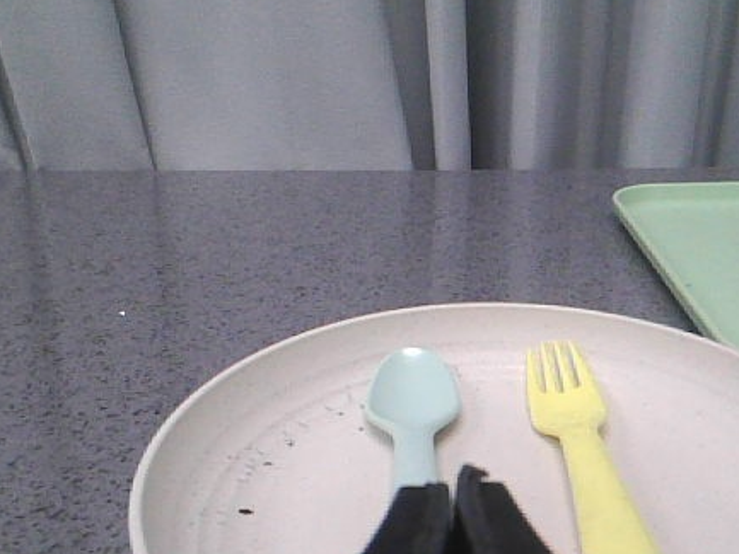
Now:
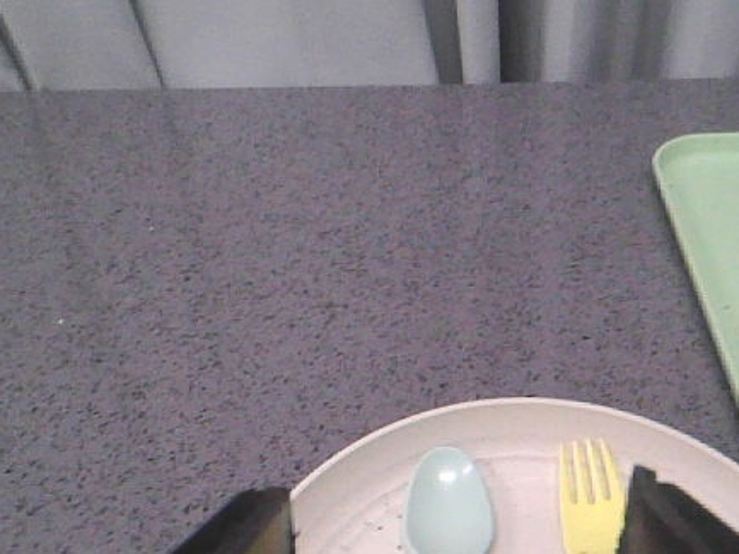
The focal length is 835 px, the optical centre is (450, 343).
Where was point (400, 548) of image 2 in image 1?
[362, 429]
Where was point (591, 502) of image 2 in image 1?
[561, 390]
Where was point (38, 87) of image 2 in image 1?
[36, 167]
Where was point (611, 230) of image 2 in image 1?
[576, 245]
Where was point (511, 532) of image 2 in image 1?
[478, 420]
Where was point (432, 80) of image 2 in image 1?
[407, 166]
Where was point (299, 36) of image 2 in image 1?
[287, 123]
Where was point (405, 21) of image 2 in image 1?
[384, 111]
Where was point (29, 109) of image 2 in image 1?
[24, 185]
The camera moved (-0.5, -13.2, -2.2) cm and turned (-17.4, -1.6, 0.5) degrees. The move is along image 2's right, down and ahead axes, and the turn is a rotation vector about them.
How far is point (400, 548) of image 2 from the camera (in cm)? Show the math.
Same point in image 1: (362, 429)
Lens distortion: small
Without the rotation = (362, 429) rotated by (17.4, 1.6, -0.5) degrees = (384, 174)
Shift in y = 174 - 548 = -374 px
Pixels from centre = 174 - 343 = -169 px
Depth = (focal length · move down - pixels from centre · move ahead) / shift = (835 · (-13.2) - (-169) · (-2.2)) / (-374) = (-11022 - 371.8) / (-374) = -11393.8 / (-374) = 30.5 cm
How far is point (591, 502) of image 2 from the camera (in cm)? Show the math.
Same point in image 1: (561, 390)
Lens distortion: small
Without the rotation = (561, 390) rotated by (17.4, 1.6, -0.5) degrees = (588, 131)
Shift in y = 131 - 502 = -371 px
Pixels from centre = 131 - 343 = -212 px
Depth = (focal length · move down - pixels from centre · move ahead) / shift = (835 · (-13.2) - (-212) · (-2.2)) / (-371) = (-11022 - 466.4) / (-371) = -11488.4 / (-371) = 31.0 cm
